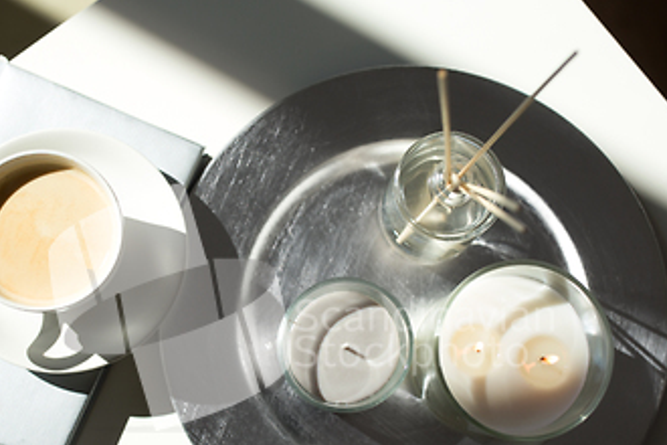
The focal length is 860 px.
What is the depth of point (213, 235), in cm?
52.7
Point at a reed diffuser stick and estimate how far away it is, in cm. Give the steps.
Pixel: (484, 150)
Opposite edges: (403, 241), (575, 51)
Apparent span = √((575 − 403)² + (241 − 51)²) = 256 px
True span ≈ 14.1 cm
Distance = focal length × true span / apparent span = 860 × 14.1 / 256 = 47.4 cm
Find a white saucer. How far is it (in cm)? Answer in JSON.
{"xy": [134, 207], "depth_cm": 50.4}
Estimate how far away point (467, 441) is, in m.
0.524
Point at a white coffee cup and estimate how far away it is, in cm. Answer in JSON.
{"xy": [37, 237], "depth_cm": 50.1}
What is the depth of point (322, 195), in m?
0.540
